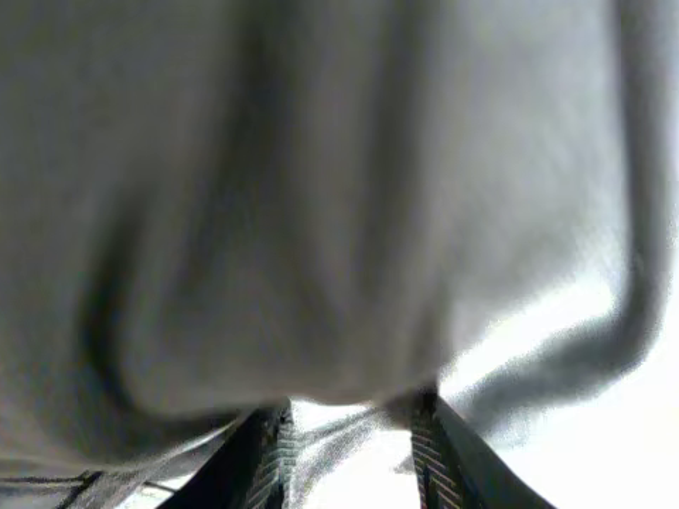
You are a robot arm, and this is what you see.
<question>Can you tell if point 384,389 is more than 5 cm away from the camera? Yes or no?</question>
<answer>Yes</answer>
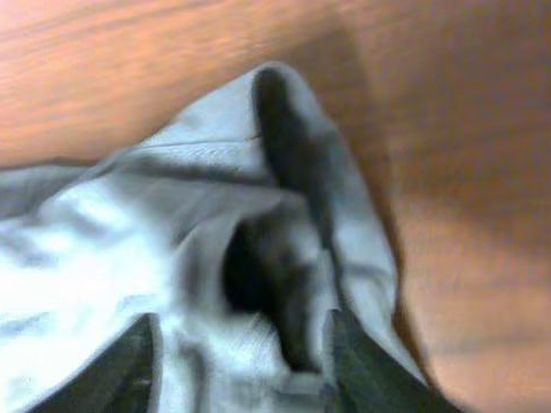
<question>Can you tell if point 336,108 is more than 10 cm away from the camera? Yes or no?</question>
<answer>Yes</answer>
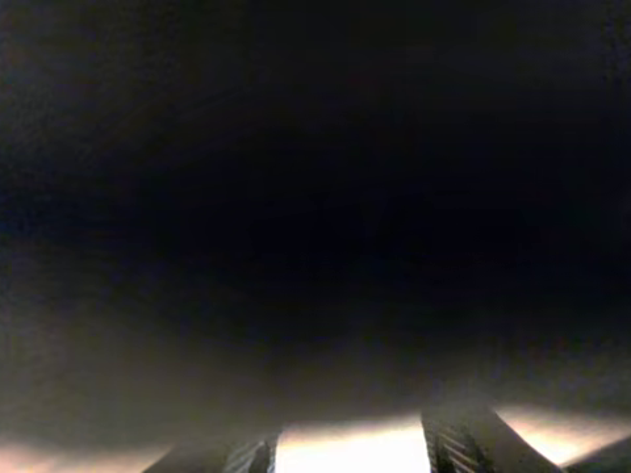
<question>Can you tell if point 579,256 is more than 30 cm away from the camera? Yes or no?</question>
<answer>No</answer>
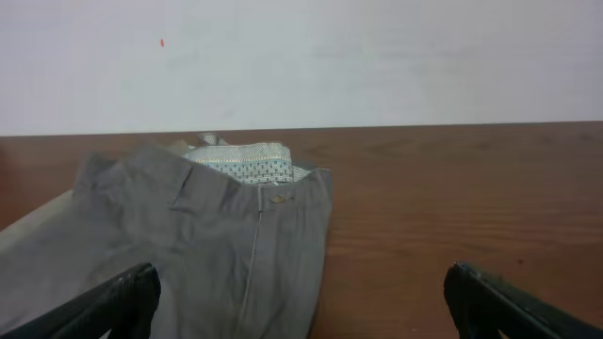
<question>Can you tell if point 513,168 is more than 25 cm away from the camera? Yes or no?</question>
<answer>Yes</answer>
